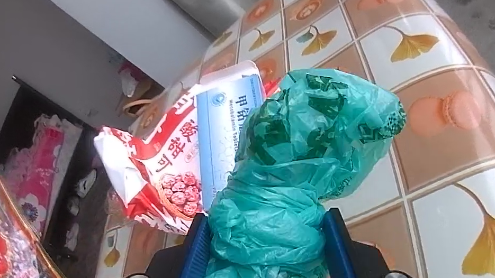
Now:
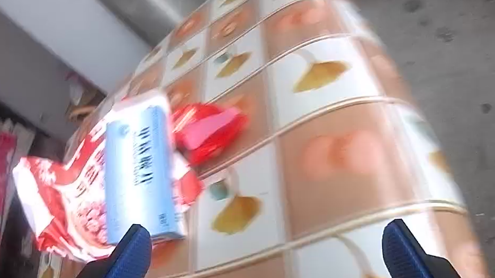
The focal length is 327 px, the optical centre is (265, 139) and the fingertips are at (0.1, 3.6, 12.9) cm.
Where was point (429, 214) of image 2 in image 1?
out of view
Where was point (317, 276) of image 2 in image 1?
[438, 223]
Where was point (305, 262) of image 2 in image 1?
[423, 211]
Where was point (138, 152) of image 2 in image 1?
[236, 119]
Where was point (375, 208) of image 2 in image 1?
[485, 157]
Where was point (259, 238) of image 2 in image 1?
[373, 194]
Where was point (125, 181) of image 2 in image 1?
[223, 147]
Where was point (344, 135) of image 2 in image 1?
[446, 96]
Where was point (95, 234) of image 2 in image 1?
[181, 206]
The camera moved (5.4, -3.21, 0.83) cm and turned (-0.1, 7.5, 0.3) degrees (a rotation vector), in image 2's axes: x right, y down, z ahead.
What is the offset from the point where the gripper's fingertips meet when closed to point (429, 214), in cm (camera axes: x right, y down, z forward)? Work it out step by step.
In image 1: out of view, so can't triangulate
Depth: about 18.1 cm
Right of the camera: about 10.2 cm
Down from the camera: about 4.7 cm
From the fingertips = (right, down, depth) - fingertips = (10.2, 4.7, 18.1) - (0.1, 3.6, 12.9) = (10.1, 1.1, 5.2) cm
Between the fingers? no
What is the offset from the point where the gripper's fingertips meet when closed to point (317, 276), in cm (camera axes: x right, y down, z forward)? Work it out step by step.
In image 1: (438, 223)
Lens distortion: too large to triangulate
Depth: about 18.8 cm
Right of the camera: about 3.3 cm
Down from the camera: about 8.5 cm
From the fingertips = (right, down, depth) - fingertips = (3.3, 8.5, 18.8) - (0.1, 3.6, 12.9) = (3.2, 4.9, 5.9) cm
Between the fingers? no
